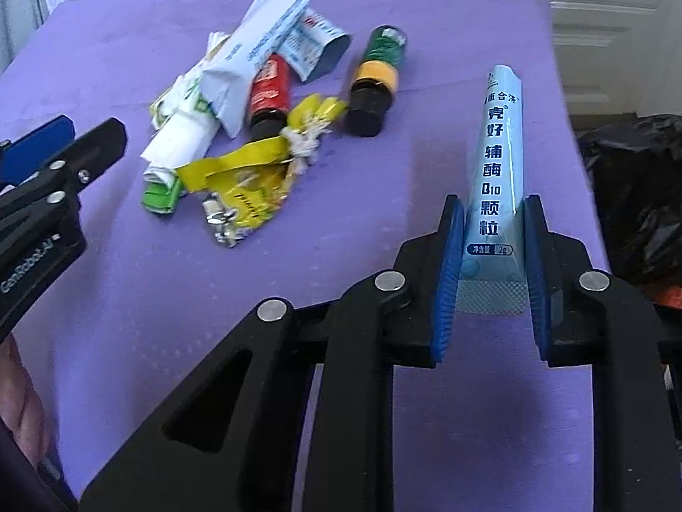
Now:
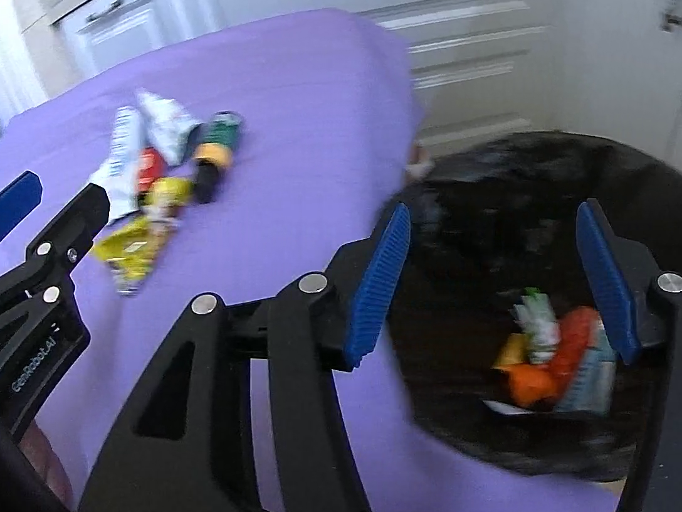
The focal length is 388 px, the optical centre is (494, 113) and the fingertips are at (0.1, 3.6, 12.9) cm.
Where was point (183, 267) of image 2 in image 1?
[311, 218]
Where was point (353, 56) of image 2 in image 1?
out of view
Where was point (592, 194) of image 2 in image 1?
out of view
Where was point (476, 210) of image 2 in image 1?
[621, 183]
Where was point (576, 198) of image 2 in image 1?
out of view
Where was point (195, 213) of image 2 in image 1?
[348, 147]
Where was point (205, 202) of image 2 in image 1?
[363, 135]
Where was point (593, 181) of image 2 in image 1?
out of view
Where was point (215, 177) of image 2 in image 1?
[386, 106]
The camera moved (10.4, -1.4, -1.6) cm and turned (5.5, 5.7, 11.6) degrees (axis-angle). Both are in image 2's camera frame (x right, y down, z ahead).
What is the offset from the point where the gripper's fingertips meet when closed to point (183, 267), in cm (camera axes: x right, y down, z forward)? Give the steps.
Same point in image 1: (311, 218)
Lens distortion: too large to triangulate
Depth ≈ 14.9 cm
Right of the camera ≈ -17.2 cm
Down from the camera ≈ 8.5 cm
From the fingertips = (right, down, depth) - fingertips = (-17.2, 8.5, 14.9) - (0.1, 3.6, 12.9) = (-17.3, 4.9, 2.0) cm
Between the fingers? no
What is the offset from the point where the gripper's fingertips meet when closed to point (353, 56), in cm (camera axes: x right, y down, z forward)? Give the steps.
Same point in image 1: out of view, so can't triangulate
Depth ≈ 33.3 cm
Right of the camera ≈ -12.9 cm
Down from the camera ≈ -5.2 cm
From the fingertips = (right, down, depth) - fingertips = (-12.9, -5.2, 33.3) - (0.1, 3.6, 12.9) = (-13.0, -8.8, 20.4) cm
Between the fingers? no
